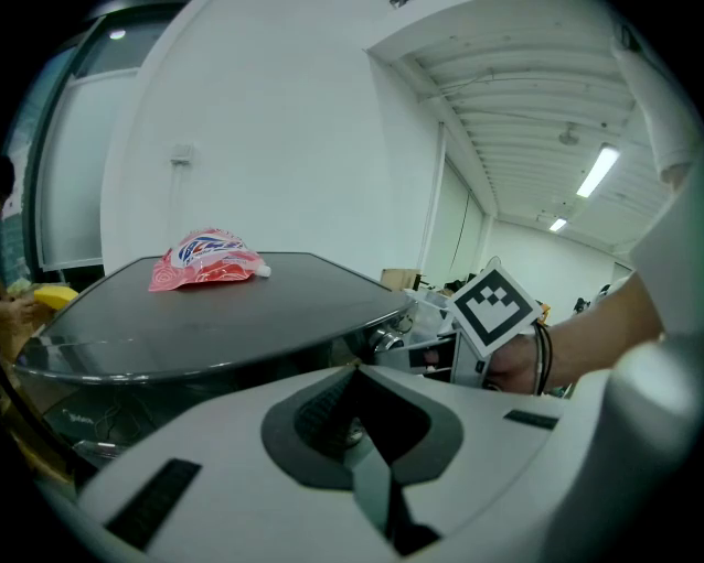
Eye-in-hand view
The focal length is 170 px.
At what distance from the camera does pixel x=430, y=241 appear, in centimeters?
190.2 cm.
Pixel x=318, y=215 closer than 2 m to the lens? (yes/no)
Yes.
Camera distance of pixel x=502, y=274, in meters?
0.120 m.
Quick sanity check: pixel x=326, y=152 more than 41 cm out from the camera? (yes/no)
Yes.
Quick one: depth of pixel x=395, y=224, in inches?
52.0 in.
